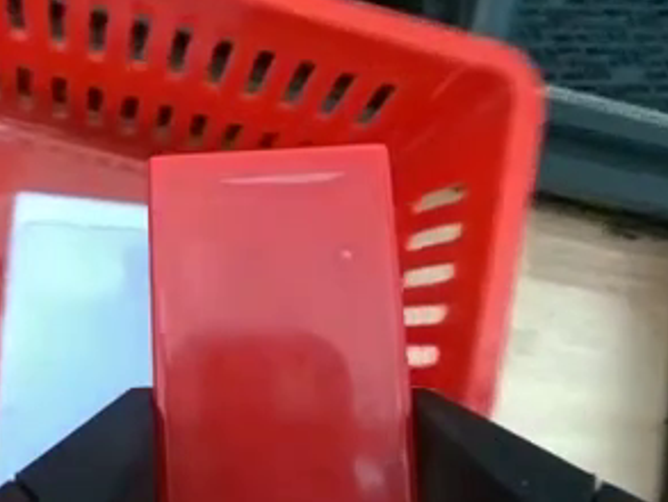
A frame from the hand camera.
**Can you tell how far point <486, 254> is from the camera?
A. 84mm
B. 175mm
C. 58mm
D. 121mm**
D

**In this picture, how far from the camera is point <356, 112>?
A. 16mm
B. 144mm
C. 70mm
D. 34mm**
B

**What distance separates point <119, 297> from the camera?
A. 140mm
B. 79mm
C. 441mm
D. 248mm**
A

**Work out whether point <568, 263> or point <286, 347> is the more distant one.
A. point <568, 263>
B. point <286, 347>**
A

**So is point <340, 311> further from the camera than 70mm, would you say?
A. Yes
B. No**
A

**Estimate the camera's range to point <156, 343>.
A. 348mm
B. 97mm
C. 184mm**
B

